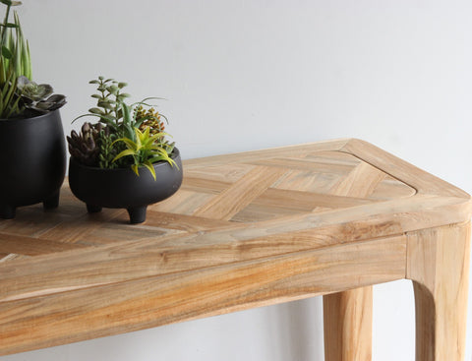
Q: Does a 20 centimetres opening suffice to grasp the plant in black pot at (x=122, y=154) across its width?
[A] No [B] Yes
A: B
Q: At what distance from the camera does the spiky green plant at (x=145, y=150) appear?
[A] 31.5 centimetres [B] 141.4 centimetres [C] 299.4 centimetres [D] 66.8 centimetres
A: B
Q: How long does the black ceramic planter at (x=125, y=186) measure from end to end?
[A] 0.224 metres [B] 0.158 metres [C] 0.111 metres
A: B
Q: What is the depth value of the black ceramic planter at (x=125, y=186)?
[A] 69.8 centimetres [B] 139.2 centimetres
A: B
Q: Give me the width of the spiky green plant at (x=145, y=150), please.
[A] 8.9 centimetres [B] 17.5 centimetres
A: A
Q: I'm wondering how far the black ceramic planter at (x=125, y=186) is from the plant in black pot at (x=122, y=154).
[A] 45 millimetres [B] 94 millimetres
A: A
